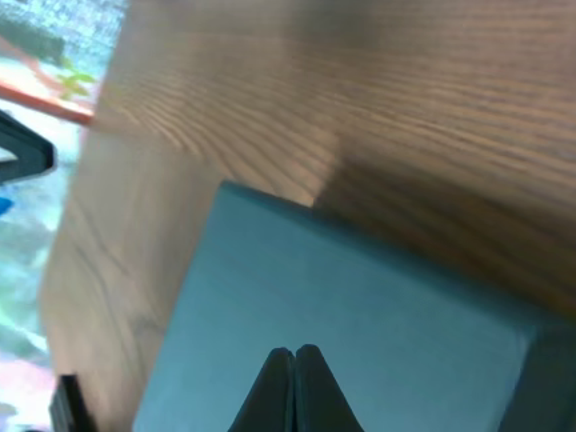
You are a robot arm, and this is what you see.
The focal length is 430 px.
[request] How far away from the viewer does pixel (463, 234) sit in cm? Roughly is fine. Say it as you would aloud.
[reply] Twenty-four centimetres
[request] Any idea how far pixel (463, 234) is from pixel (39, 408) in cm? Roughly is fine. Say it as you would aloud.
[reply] One hundred fifteen centimetres
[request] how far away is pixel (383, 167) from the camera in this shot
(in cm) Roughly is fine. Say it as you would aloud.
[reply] Twenty-nine centimetres
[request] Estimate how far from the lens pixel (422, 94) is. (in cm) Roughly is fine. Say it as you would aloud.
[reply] Twenty-eight centimetres
